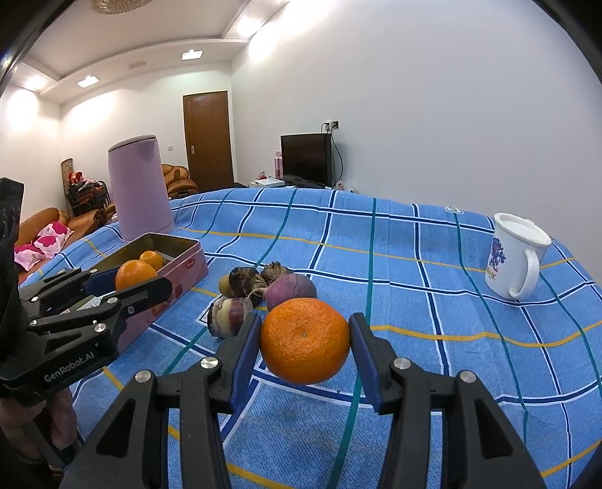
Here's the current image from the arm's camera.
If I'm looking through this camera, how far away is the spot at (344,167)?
Approx. 175.7 cm

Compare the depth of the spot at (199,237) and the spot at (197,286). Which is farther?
The spot at (199,237)

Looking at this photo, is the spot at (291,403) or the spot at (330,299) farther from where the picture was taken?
The spot at (330,299)

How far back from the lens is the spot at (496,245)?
Approx. 23.1 cm

